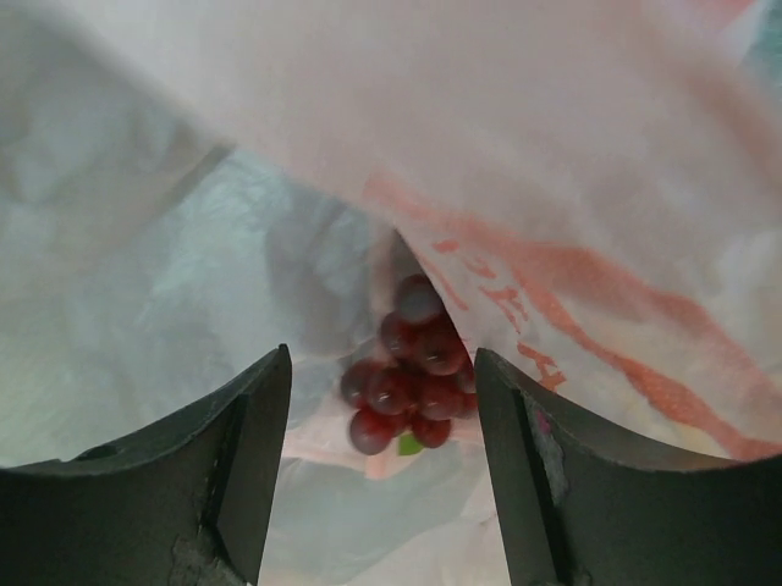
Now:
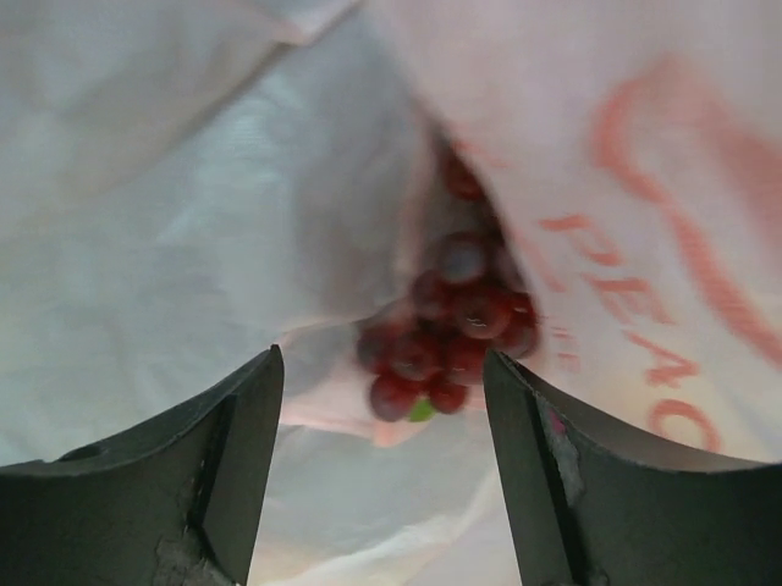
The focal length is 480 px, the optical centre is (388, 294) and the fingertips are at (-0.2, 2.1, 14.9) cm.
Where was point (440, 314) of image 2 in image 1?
[406, 352]
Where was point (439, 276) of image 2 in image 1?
[400, 317]
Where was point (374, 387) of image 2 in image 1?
[354, 421]
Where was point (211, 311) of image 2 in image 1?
[205, 353]
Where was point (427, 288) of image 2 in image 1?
[392, 329]
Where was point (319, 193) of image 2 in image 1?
[291, 246]
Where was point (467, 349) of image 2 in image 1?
[438, 383]
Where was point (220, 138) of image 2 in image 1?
[199, 203]
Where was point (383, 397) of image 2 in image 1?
[362, 431]
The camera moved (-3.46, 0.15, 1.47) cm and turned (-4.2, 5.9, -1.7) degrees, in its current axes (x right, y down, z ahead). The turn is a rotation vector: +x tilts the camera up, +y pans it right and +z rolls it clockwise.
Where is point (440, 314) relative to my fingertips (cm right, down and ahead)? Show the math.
Match in image 1: (406, 352)
Lens distortion: small
Without the rotation = (406, 352) rotated by (4.2, -5.9, 1.7) degrees = (355, 316)
Shift in x = 355 - 440 = -85 px
Pixels from centre = 355 - 388 = -33 px
Depth = (focal length · move right - pixels from centre · move ahead) / shift = (480 · (-3.46) - (-33) · 1.47) / (-85) = (-1660.8 - (-48.51)) / (-85) = -1612.29 / (-85) = 19.0 cm
Right of the camera = (x - centre x) · depth / focal length = (440 - 388) · 19.0 / 480 = 2.1 cm
Down from the camera = (y - centre y) · depth / focal length = (314 - 294) · 19.0 / 480 = 0.8 cm
From the fingertips = (right, down, depth) - fingertips = (2.1, 0.8, 19.0) - (-0.2, 2.1, 14.9) = (2.3, -1.3, 4.1) cm
If I closed now, would that point be between the fingertips? no
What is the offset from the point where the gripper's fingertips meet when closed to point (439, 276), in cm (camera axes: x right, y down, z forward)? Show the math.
Match in image 1: (400, 317)
Lens distortion: small
Without the rotation = (400, 317) rotated by (4.2, -5.9, 1.7) degrees = (350, 281)
Shift in x = 350 - 439 = -89 px
Pixels from centre = 350 - 388 = -38 px
Depth = (focal length · move right - pixels from centre · move ahead) / shift = (480 · (-3.46) - (-38) · 1.47) / (-89) = (-1660.8 - (-55.86)) / (-89) = -1604.94 / (-89) = 18.0 cm
Right of the camera = (x - centre x) · depth / focal length = (439 - 388) · 18.0 / 480 = 1.9 cm
Down from the camera = (y - centre y) · depth / focal length = (276 - 294) · 18.0 / 480 = -0.7 cm
From the fingertips = (right, down, depth) - fingertips = (1.9, -0.7, 18.0) - (-0.2, 2.1, 14.9) = (2.1, -2.8, 3.1) cm
If I closed now, would that point be between the fingertips? no
